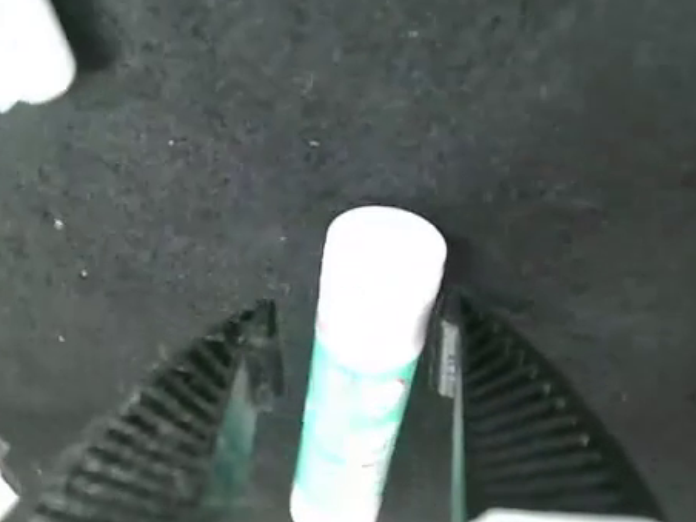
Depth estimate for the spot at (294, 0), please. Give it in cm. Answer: Roughly 10.7 cm from the viewpoint.
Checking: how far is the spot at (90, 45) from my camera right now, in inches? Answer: That's 4.7 in.
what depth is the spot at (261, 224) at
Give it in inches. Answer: Roughly 5.3 in from the viewpoint.
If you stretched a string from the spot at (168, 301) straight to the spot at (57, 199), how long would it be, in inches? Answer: Straight line: 1.2 in.
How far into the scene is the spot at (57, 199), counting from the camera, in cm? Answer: It's about 14.2 cm away.
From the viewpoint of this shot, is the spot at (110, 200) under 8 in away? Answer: yep
